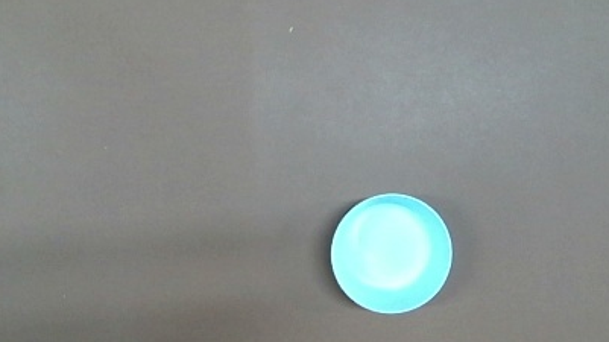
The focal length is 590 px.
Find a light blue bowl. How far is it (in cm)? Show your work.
Position in the image: (392, 240)
Opposite edges: (331, 253), (451, 253)
Size in pixels = 451 - 331 = 120 px
True size: about 12.1 cm
Distance from the camera = focal length * true size / size in pixels = 590 * 12.1 / 120 = 59.5 cm
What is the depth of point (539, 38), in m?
0.596
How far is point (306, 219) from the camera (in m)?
0.617
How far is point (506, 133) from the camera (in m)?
0.607
